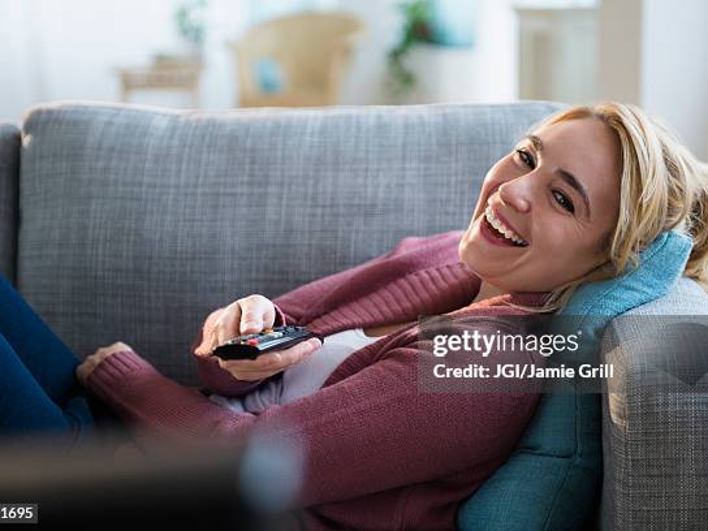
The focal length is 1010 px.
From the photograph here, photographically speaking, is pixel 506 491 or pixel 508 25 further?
pixel 508 25

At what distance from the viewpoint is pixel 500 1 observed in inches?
203

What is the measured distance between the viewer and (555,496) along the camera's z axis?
122 cm

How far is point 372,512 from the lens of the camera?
123cm

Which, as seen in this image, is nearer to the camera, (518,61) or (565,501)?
(565,501)

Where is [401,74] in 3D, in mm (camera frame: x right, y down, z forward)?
(265, -1065, 5619)

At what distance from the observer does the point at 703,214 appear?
1.34m

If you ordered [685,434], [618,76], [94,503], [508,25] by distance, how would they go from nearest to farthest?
[94,503] < [685,434] < [618,76] < [508,25]

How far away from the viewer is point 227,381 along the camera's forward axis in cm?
143

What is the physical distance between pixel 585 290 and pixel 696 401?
0.27 m

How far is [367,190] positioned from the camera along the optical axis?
5.79ft

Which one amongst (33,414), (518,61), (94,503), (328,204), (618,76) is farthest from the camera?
(518,61)

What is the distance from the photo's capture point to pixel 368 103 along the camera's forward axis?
5903mm

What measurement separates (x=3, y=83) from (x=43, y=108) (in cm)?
344

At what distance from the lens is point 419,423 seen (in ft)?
3.81

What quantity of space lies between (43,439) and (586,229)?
76 cm

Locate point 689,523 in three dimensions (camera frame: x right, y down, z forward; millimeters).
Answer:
(352, 272, 1060)

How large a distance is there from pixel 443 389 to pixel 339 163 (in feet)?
2.36

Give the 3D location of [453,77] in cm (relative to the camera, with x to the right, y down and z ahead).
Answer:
(54, -102, 546)

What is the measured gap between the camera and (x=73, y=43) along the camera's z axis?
5.31 m

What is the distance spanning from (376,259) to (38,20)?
4121 millimetres

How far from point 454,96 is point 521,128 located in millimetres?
3771

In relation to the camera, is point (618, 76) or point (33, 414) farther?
point (618, 76)
